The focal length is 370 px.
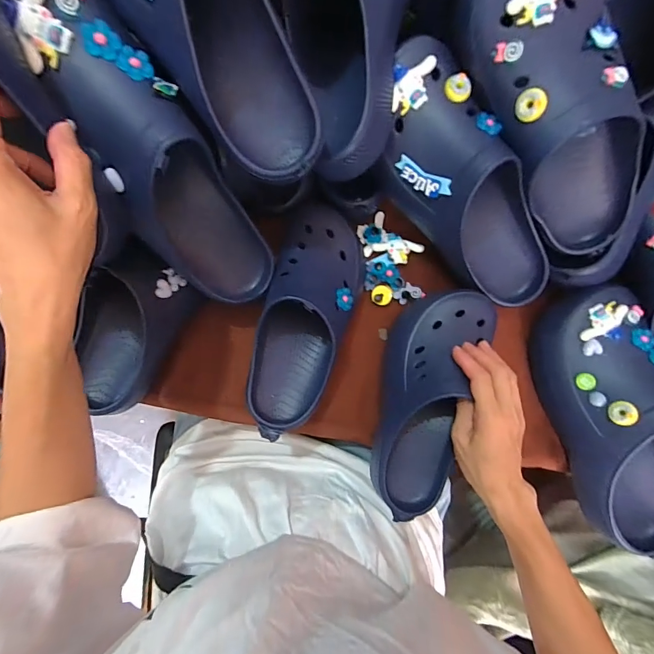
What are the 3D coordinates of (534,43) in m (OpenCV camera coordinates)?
(0.178, -0.243, 0.337)

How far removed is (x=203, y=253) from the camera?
0.390 m

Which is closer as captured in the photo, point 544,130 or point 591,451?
point 544,130

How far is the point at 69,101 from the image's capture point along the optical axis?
0.931 feet

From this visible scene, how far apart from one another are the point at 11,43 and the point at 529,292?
0.516 meters

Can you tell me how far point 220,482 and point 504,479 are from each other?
0.332 metres

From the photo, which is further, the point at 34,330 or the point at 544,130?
the point at 544,130

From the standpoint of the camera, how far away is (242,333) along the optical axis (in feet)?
1.511

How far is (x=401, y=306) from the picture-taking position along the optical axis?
476 millimetres

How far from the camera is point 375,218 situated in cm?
49.2

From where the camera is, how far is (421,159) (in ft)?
1.302

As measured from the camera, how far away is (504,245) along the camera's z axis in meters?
0.444

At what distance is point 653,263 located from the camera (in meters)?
0.449

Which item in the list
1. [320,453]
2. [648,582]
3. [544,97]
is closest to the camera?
[544,97]

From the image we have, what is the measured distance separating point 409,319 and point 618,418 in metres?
0.243

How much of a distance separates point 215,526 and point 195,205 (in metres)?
0.358

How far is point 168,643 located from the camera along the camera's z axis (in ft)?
0.708

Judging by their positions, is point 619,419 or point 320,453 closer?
point 619,419

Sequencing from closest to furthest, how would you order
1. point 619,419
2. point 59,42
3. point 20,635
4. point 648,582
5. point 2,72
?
point 20,635, point 2,72, point 59,42, point 619,419, point 648,582

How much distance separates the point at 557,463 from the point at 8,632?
1.799 ft

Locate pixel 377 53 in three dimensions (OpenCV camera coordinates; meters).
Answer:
(0.046, -0.250, 0.355)

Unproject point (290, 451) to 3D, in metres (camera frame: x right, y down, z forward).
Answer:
(-0.053, 0.182, 0.534)

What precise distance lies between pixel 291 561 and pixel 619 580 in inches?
24.92
